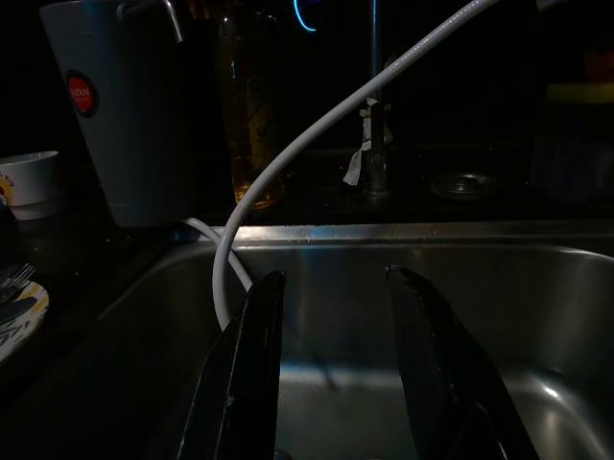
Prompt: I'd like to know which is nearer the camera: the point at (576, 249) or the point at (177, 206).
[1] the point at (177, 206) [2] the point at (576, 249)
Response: 2

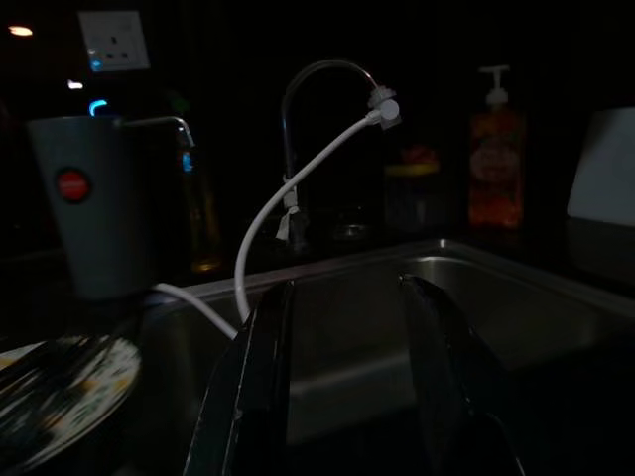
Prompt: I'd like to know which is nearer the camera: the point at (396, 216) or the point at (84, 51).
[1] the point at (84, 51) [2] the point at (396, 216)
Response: 1

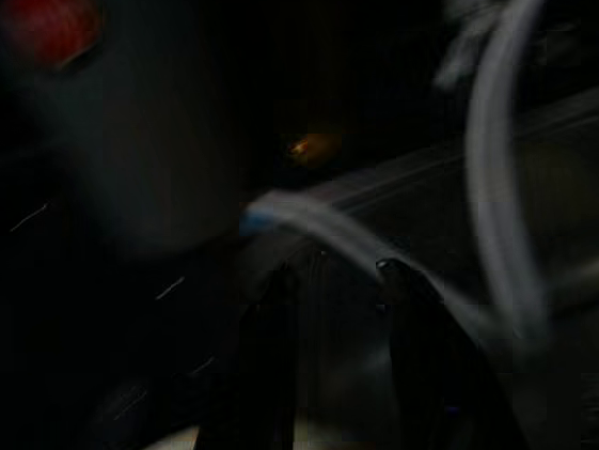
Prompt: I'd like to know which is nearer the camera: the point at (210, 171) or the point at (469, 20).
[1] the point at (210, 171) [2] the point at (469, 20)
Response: 1

